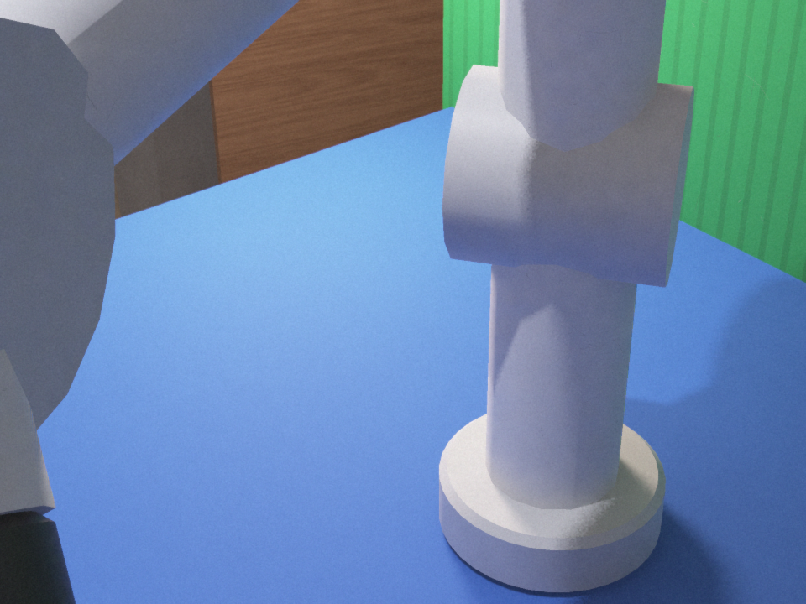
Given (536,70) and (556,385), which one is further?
(556,385)

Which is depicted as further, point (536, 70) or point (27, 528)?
point (536, 70)

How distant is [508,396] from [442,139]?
0.484 meters

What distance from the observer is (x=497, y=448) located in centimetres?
62.4

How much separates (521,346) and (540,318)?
0.76 inches

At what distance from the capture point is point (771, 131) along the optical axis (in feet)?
2.753

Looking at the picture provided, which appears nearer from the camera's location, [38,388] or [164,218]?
[38,388]

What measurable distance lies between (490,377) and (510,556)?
8.5 cm

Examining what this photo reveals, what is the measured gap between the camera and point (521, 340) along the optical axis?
1.894 ft

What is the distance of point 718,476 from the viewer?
69.5cm

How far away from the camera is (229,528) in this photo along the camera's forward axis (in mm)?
664

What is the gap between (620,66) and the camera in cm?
50.4

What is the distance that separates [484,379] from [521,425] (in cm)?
17.0

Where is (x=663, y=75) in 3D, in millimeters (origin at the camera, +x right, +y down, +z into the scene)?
(181, -157, 898)

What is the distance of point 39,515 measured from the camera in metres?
0.252

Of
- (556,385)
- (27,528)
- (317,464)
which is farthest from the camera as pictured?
(317,464)

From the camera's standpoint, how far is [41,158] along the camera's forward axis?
256mm

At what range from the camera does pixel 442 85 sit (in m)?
1.569

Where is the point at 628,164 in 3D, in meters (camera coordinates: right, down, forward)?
(0.090, -0.055, 0.515)

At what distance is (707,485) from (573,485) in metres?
0.111

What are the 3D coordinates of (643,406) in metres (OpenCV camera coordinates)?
(0.139, 0.060, 0.748)

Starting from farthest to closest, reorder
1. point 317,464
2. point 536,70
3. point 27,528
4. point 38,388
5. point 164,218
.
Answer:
point 164,218 > point 317,464 > point 536,70 > point 38,388 > point 27,528

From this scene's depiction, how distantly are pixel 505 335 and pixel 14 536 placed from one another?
1.212 feet
